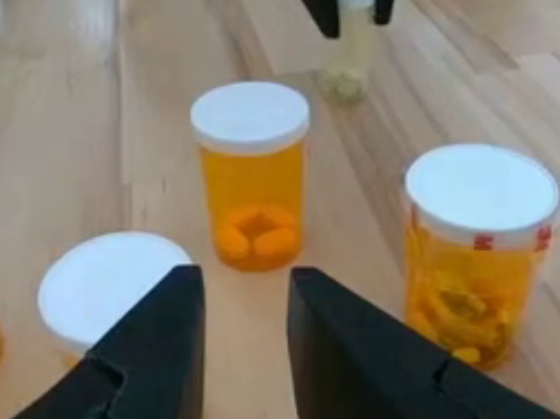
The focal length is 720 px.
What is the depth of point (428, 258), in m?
0.226
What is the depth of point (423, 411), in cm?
6.4
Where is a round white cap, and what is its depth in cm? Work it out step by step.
Pixel: (483, 191)
Endpoints: (405, 185), (558, 203)
Size in the image = √((558 − 405)² + (203 − 185)²) = 154 px
True size ≈ 4.4 cm
Depth = focal length × true size / size in the image = 720 × 4.4 / 154 = 20.6 cm
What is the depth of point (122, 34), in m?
0.519
